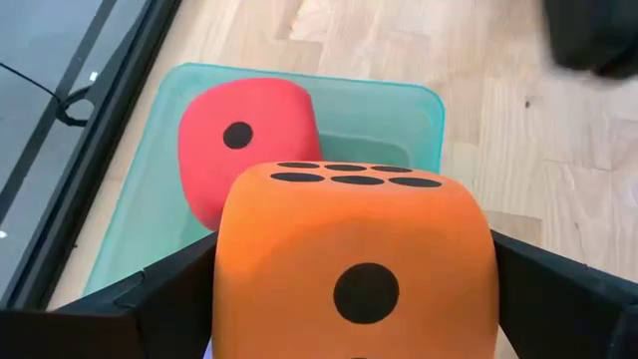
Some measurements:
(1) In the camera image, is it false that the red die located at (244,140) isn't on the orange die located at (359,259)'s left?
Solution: yes
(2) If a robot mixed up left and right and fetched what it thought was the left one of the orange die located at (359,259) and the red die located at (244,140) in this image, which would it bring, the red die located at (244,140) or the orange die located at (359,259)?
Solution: the orange die
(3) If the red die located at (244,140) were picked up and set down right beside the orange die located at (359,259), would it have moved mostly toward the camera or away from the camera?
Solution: toward the camera
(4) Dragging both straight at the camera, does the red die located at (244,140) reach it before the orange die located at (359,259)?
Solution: no
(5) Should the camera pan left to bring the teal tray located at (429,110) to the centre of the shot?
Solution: no
